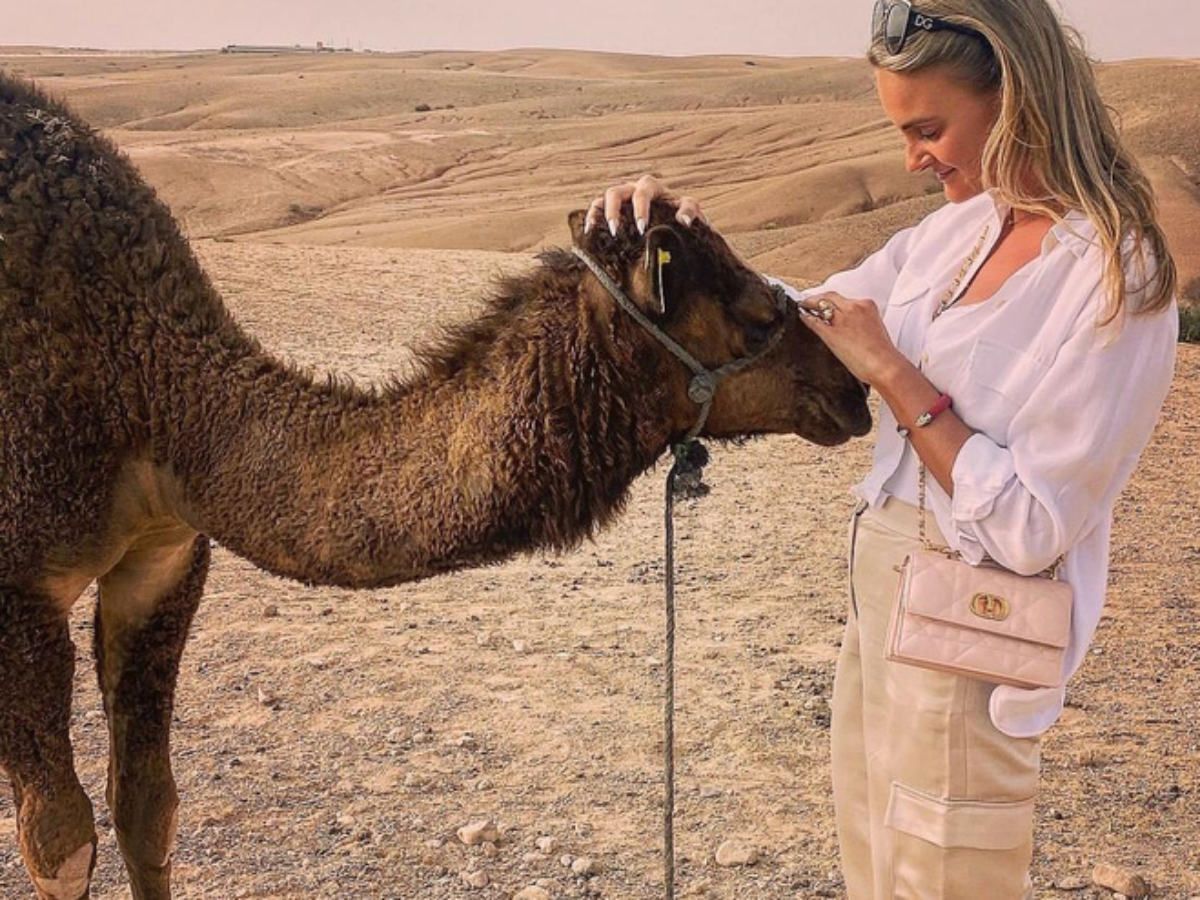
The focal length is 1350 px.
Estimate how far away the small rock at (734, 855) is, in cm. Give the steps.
Edge pixels: (714, 854), (760, 852)
Actual size ~ 16.0 cm
Size in the image = sqrt((760 - 714)**2 + (854 - 852)**2) = 46 px
Distance = focal length * actual size / size in the image = 1350 * 16.0 / 46 = 469.6 cm
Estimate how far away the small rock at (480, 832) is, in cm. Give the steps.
Edge pixels: (457, 837), (498, 828)
Actual size ~ 15.0 cm
Size in the image = sqrt((498 - 457)**2 + (837 - 828)**2) = 42 px
Distance = focal length * actual size / size in the image = 1350 * 15.0 / 42 = 482.1 cm
